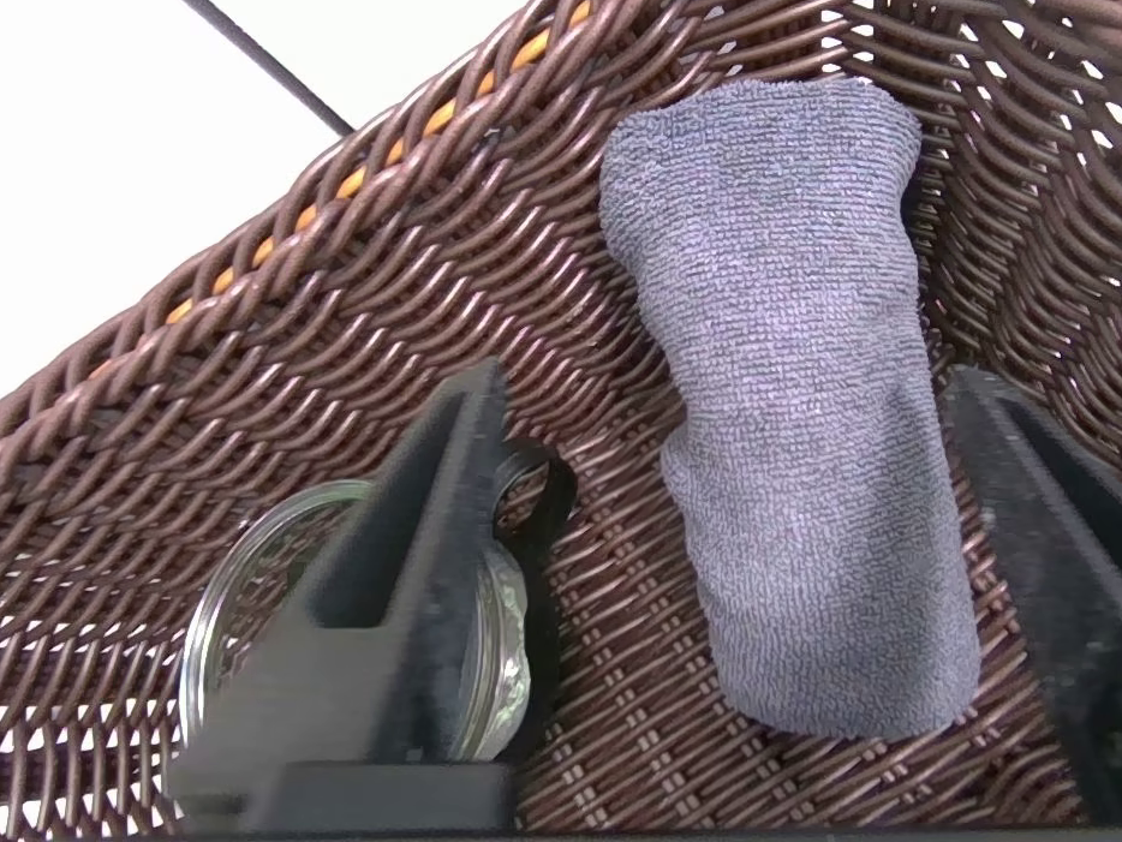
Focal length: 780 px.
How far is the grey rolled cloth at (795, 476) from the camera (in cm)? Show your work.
Physical size ≈ 12.4 cm
Opposite edges: (749, 80), (825, 735)
Size in the image = √((825 − 749)² + (735 − 80)²) = 659 px
Distance = focal length × physical size / size in the image = 780 × 12.4 / 659 = 14.7 cm
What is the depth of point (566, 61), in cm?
13.7
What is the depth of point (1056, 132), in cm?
13.0
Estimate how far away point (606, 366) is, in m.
0.210
